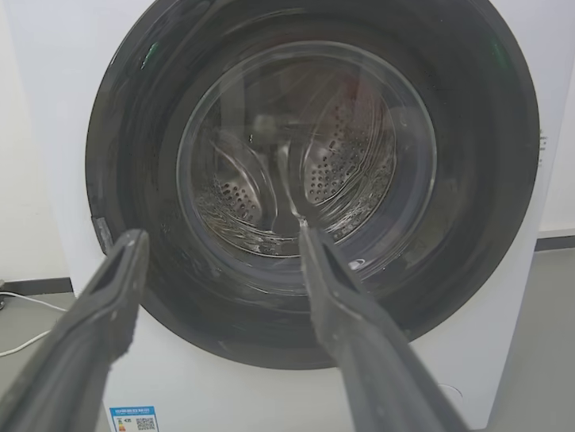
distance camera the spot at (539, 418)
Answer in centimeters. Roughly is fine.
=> Estimated at 74 centimeters.
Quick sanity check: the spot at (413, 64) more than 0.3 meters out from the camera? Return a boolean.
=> true
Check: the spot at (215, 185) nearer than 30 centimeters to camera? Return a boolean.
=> false
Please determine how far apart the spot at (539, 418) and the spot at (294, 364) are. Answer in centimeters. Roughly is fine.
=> I'd say 51 centimeters.
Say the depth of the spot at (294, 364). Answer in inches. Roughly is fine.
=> About 20 inches.
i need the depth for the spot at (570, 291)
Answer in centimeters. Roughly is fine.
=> Depth: 109 centimeters.
